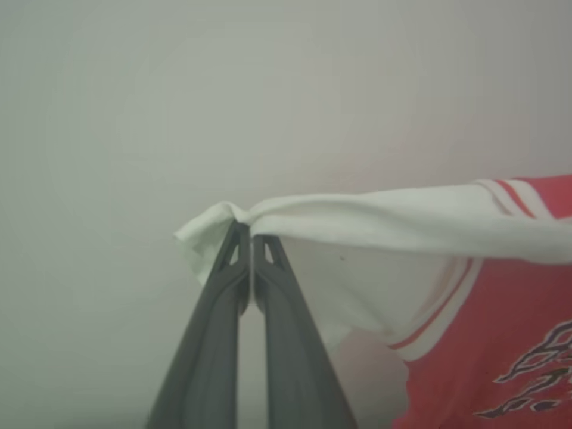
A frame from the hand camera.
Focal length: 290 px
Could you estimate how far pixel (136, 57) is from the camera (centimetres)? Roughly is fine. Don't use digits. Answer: Twenty-four centimetres.
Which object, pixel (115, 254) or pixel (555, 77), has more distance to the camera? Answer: Pixel (115, 254).
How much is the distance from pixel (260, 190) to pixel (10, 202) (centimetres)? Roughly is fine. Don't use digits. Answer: Twenty-eight centimetres.
